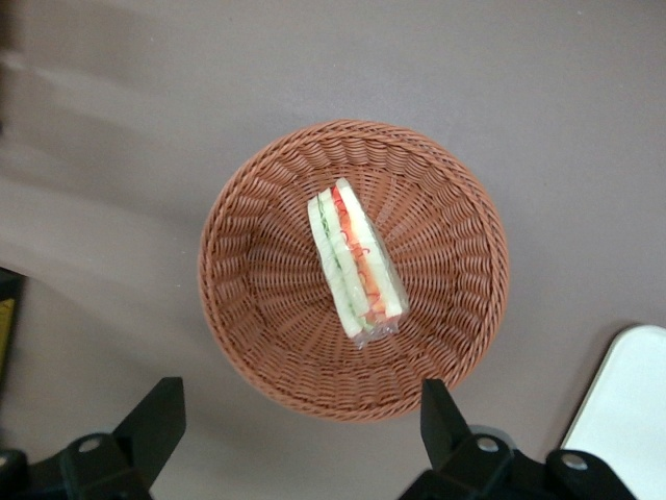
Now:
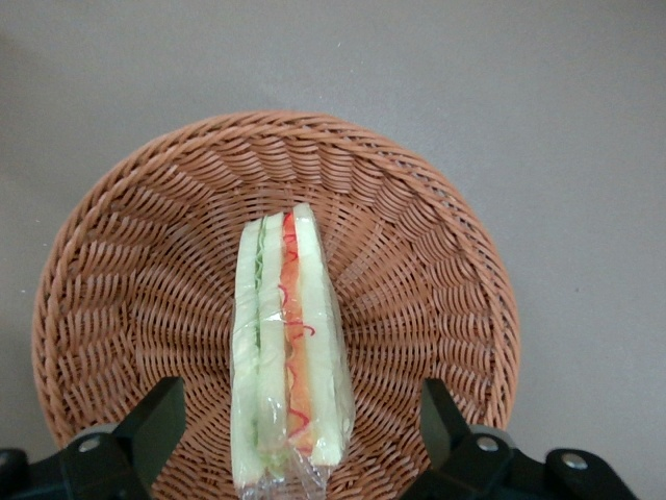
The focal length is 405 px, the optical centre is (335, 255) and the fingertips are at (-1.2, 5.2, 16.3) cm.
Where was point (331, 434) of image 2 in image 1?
[394, 298]
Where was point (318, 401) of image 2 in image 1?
[382, 284]
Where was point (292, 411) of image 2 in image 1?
[369, 294]
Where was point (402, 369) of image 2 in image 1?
[434, 269]
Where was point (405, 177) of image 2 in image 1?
[400, 144]
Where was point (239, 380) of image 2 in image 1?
[334, 287]
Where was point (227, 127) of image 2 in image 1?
[283, 145]
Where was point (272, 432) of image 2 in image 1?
[362, 306]
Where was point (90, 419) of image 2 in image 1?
[247, 348]
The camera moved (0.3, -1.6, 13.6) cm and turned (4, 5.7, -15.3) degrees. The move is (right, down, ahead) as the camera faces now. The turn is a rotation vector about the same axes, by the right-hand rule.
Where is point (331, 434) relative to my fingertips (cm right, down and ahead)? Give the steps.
In image 1: (394, 298)
Lens distortion: small
Without the rotation = (394, 298) rotated by (-4, -5.7, 15.3) degrees = (337, 335)
Parallax in y = 335 - 434 = -99 px
Pixels from centre = 335 - 255 = 80 px
Depth = (focal length × move down - pixels from centre × move ahead) / parallax = (405 × (-1.6) - 80 × 13.6) / (-99) = (-648 - 1088) / (-99) = -1736 / (-99) = 17.5 cm
Right of the camera = (x - centre x) × depth / focal length = (331 - 335) × 17.5 / 405 = -0.2 cm
Down from the camera = (y - centre y) × depth / focal length = (434 - 255) × 17.5 / 405 = 7.7 cm
Offset = (right, down, depth) - fingertips = (-0.2, 7.7, 17.5) - (-1.2, 5.2, 16.3) = (1.0, 2.5, 1.2) cm
Between the fingers? no
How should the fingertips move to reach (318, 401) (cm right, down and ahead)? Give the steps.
In image 1: (382, 284)
Lens distortion: small
Without the rotation = (382, 284) rotated by (-4, -5.7, 15.3) degrees = (329, 318)
Parallax in y = 318 - 401 = -83 px
Pixels from centre = 318 - 255 = 63 px
Depth = (focal length × move down - pixels from centre × move ahead) / parallax = (405 × (-1.6) - 63 × 13.6) / (-83) = (-648 - 856.8) / (-83) = -1504.8 / (-83) = 18.1 cm
Right of the camera = (x - centre x) × depth / focal length = (318 - 335) × 18.1 / 405 = -0.8 cm
Down from the camera = (y - centre y) × depth / focal length = (401 - 255) × 18.1 / 405 = 6.5 cm
Offset = (right, down, depth) - fingertips = (-0.8, 6.5, 18.1) - (-1.2, 5.2, 16.3) = (0.4, 1.3, 1.8) cm
Between the fingers? no
